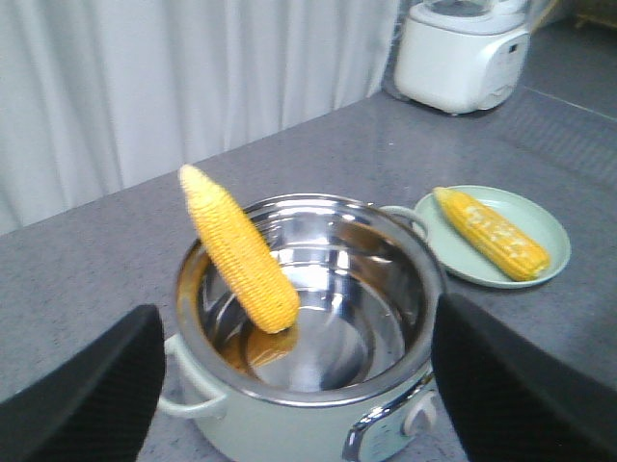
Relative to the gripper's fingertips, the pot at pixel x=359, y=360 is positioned 64 mm to the right, 240 mm down and 282 mm forward.
